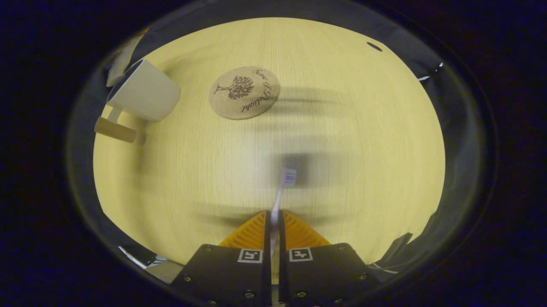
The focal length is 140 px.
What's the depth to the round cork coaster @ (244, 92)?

0.149 meters

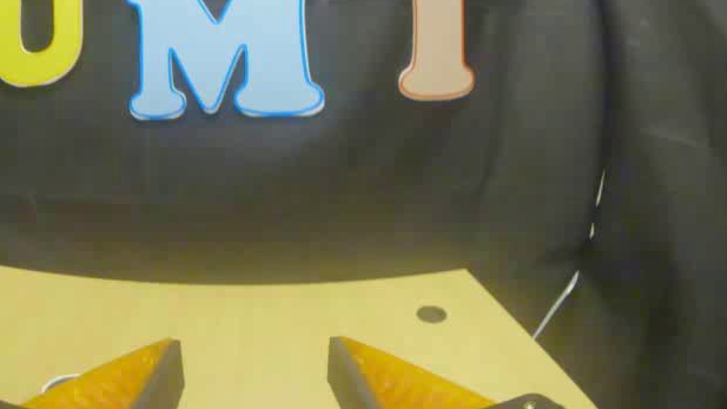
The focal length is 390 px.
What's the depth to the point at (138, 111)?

0.529 meters

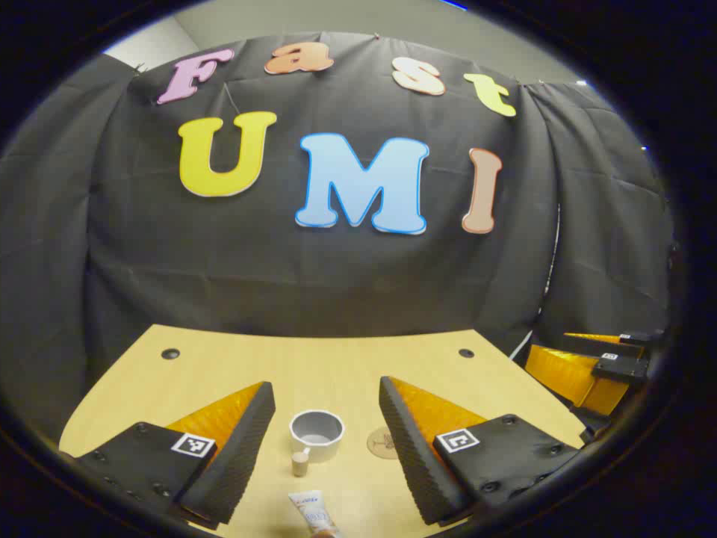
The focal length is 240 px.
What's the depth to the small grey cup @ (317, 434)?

0.331 meters

